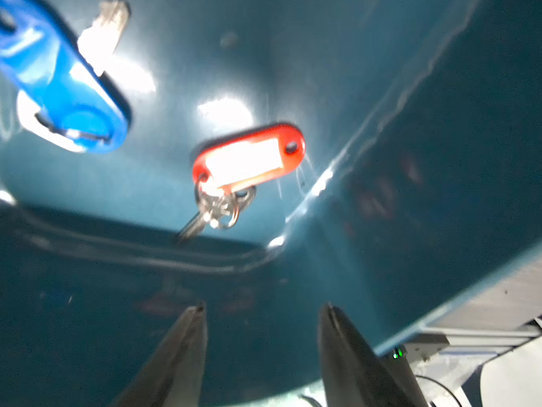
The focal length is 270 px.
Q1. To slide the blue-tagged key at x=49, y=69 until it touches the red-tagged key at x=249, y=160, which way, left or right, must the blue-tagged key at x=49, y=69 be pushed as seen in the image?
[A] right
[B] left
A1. [A]

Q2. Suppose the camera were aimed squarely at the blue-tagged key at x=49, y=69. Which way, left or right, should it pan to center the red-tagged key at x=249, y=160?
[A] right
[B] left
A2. [A]

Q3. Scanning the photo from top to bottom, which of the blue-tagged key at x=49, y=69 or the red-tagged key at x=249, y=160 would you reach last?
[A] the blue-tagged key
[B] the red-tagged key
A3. [B]

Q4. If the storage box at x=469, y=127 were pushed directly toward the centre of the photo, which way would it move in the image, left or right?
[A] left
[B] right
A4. [A]

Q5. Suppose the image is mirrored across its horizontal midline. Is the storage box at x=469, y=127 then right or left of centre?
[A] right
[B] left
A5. [A]

